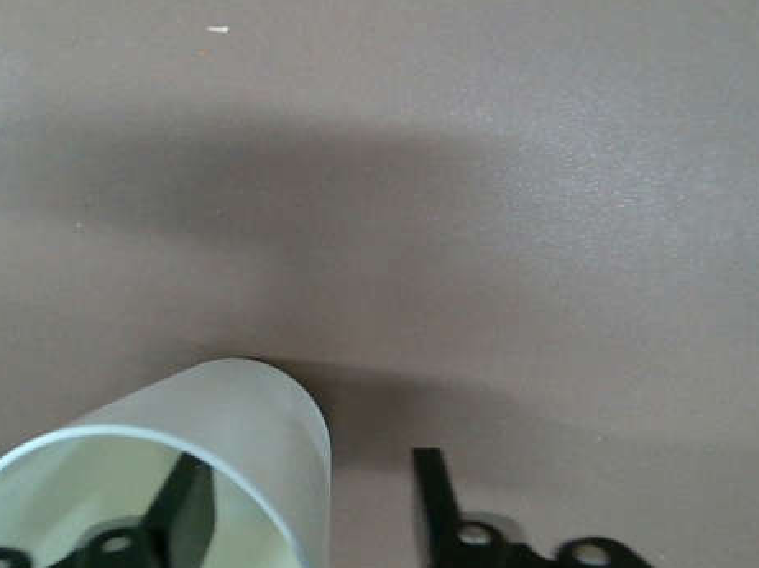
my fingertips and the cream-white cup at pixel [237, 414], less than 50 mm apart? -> Yes
